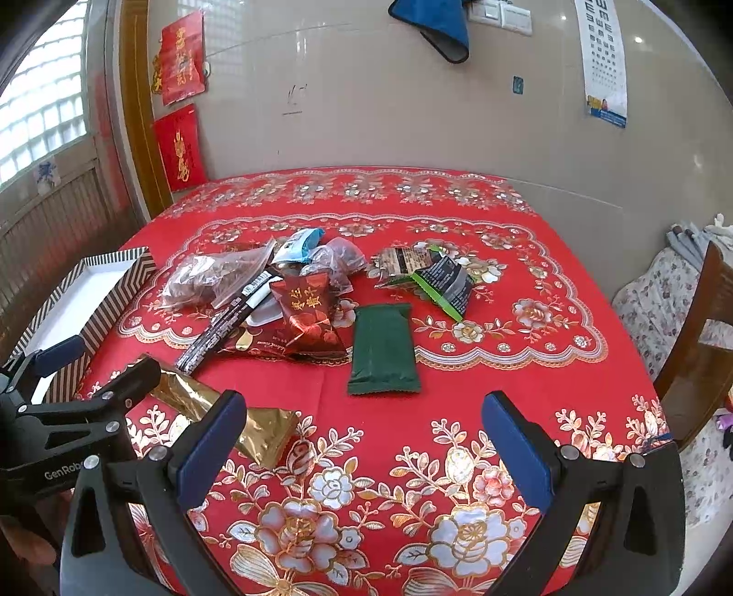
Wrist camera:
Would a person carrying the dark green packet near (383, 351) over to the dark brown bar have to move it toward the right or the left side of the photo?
left

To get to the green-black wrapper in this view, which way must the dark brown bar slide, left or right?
right

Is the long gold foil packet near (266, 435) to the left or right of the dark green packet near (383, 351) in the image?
left

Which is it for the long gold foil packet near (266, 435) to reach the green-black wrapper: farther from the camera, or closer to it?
farther

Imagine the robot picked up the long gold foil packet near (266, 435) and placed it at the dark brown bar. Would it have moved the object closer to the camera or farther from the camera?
farther

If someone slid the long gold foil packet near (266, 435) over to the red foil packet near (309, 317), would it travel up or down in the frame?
up

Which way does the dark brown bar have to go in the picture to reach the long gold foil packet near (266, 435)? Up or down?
down

